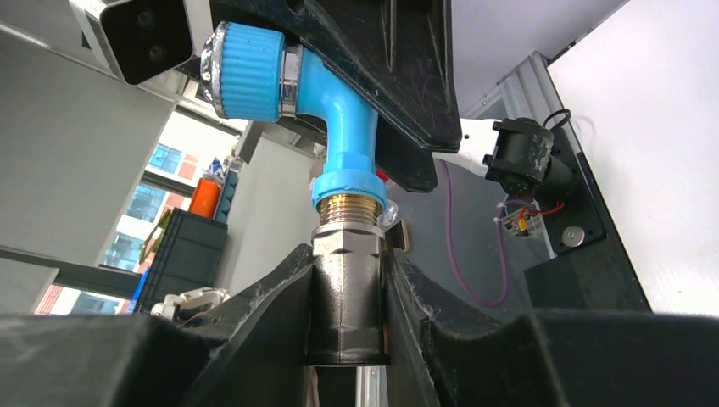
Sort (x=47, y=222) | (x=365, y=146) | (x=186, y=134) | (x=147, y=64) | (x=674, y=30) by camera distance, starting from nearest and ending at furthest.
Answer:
(x=365, y=146) → (x=147, y=64) → (x=674, y=30) → (x=47, y=222) → (x=186, y=134)

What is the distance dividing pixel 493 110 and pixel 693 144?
35.3 cm

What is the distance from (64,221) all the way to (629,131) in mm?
2964

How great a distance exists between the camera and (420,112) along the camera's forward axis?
13.3cm

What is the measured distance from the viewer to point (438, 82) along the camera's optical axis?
0.142m

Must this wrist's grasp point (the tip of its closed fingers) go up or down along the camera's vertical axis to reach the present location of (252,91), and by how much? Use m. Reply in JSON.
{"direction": "up", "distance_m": 0.060}

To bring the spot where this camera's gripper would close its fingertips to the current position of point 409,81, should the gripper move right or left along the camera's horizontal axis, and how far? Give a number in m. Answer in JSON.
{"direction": "right", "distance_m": 0.023}

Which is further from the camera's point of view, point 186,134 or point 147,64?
point 186,134

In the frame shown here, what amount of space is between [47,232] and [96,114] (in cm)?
86.3

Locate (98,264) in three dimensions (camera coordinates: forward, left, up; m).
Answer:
(2.405, 1.713, -0.414)

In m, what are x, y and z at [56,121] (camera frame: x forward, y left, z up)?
(2.453, 2.037, 0.544)

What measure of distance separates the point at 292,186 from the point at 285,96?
9.175 ft

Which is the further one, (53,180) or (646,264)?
(53,180)

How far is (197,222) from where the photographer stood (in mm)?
2363

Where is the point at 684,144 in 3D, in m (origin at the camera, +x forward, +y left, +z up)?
(0.413, -0.375, 0.065)

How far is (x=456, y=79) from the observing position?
73.3 cm

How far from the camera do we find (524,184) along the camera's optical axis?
1.506 feet

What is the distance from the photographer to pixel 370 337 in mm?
111

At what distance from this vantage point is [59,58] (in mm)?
2541

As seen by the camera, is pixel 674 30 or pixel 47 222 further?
pixel 47 222

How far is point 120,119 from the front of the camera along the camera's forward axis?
262.8cm

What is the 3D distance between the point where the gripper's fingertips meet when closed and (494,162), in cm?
35.2

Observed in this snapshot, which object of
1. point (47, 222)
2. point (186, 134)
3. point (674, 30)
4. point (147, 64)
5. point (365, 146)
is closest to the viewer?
point (365, 146)

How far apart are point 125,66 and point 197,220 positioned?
2.390 meters

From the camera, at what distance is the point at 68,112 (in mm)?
2493

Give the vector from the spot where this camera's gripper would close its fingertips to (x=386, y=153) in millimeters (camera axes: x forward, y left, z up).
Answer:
(12, -15, 40)

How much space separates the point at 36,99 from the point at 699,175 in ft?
10.848
